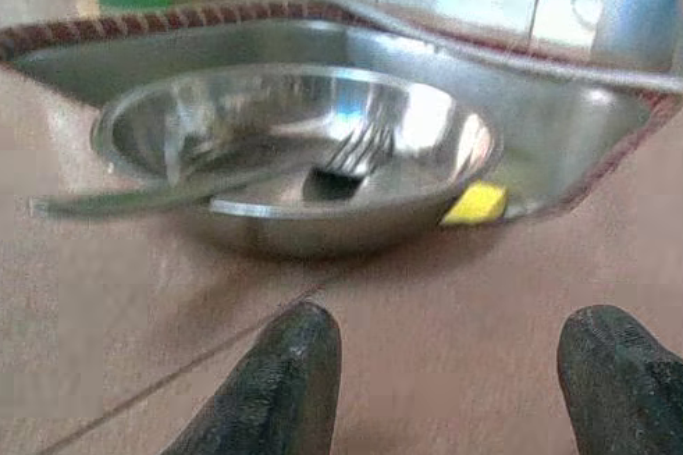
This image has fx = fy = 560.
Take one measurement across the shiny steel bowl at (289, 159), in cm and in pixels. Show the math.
True span ~ 12.3 cm
Endpoints: (97, 150), (486, 170)
Span in the image = sqrt((486 - 97)**2 + (170 - 150)**2) = 390 px
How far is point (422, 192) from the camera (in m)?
0.167
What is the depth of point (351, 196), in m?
0.230
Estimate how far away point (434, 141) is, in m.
0.239
